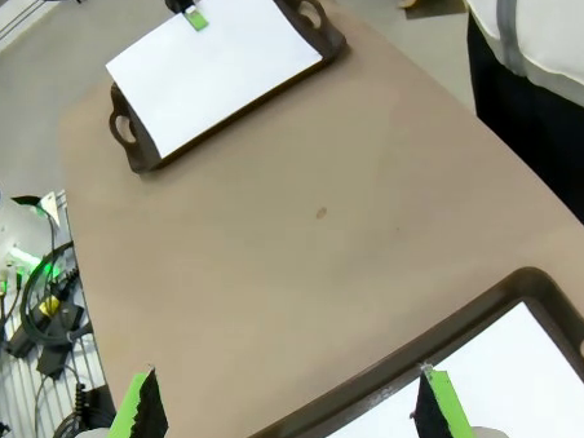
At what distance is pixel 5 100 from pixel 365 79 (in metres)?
3.326

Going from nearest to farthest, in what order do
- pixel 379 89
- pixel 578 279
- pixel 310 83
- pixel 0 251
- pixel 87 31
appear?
pixel 578 279, pixel 379 89, pixel 310 83, pixel 0 251, pixel 87 31

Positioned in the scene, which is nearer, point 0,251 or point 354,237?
point 354,237

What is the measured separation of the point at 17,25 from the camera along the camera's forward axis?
3471mm

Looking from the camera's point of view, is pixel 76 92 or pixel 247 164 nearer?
pixel 247 164

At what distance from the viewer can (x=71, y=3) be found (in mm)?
3432

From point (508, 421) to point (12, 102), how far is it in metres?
3.543

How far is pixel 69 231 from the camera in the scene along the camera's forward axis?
0.908 metres

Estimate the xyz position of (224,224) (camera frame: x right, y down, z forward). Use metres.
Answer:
(-0.091, 0.007, 0.620)

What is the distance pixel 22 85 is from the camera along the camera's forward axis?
2.964 m

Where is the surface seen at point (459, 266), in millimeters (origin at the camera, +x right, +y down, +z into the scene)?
(184, 51, 487)

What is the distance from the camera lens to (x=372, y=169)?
0.583m

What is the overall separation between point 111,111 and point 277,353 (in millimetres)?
538

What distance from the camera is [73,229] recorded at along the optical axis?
2.365 feet

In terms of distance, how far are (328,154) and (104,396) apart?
0.542 m

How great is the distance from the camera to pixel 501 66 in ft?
2.103

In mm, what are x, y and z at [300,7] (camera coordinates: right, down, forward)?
(16, -390, 795)

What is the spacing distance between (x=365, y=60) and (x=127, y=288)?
0.490m

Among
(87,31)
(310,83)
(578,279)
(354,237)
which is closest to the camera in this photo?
(578,279)

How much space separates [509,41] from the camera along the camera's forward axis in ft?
1.774

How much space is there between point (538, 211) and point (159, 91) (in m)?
0.647

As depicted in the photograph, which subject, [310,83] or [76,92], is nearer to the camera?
[310,83]

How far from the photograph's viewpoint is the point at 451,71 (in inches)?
69.16
